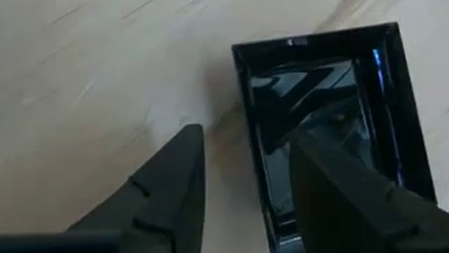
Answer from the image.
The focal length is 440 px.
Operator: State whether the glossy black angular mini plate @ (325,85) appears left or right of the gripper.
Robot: right
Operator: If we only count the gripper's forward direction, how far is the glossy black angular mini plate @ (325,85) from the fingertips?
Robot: ~3.6 centimeters
